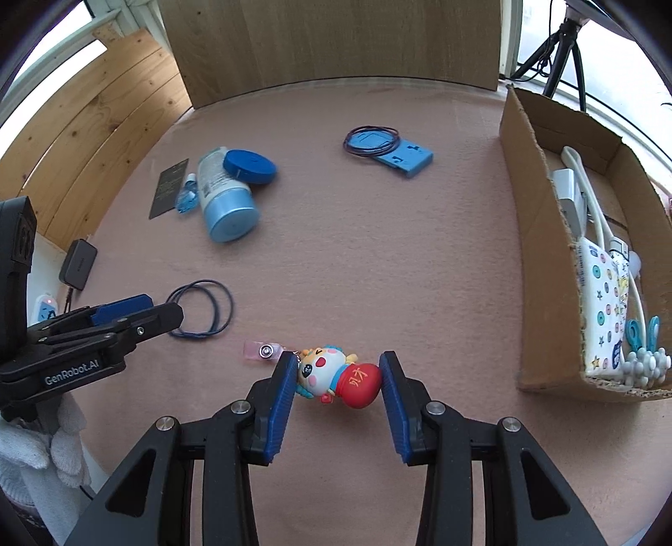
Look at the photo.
Depth to point column 499, row 137, please. I need it in centimeters.
~19.9 centimeters.

is point column 174, row 119 behind point column 450, row 119 depth-wise
Yes or no?
Yes.

i need the depth for point column 422, row 219
I need it in centimeters.
~17.5 centimeters.

Report the point-to-point distance between point column 311, row 124 and point column 499, row 137. I need it in centimeters.
~20.8 centimeters.

How far does the camera sit from point column 362, row 381 in centimeters?
~10.7 centimeters.

